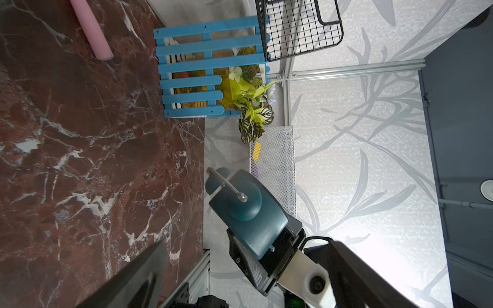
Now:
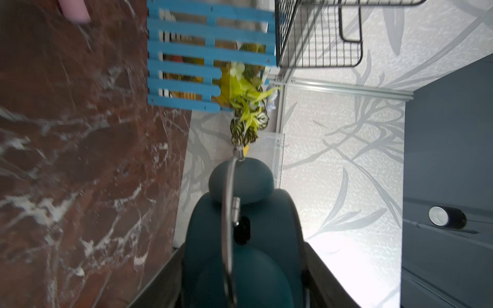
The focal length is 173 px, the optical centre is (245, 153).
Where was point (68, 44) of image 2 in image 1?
[101, 77]
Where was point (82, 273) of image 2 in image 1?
[128, 260]
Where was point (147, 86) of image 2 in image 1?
[162, 102]
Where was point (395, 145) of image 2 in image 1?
[414, 117]
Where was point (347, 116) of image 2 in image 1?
[355, 98]
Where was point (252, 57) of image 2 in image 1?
[246, 59]
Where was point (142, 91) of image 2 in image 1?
[158, 107]
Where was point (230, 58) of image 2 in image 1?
[227, 64]
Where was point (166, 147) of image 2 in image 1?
[185, 154]
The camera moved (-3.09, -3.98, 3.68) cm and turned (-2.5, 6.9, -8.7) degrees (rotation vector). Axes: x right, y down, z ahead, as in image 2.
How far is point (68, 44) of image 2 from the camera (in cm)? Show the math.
Same point in image 1: (101, 77)
Lens distortion: small, but non-square pixels can throw off triangulation
Estimated depth: about 22.7 cm
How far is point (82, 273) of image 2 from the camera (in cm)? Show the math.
Same point in image 1: (128, 260)
Lens distortion: small, but non-square pixels can throw off triangulation
Estimated depth: about 28.3 cm
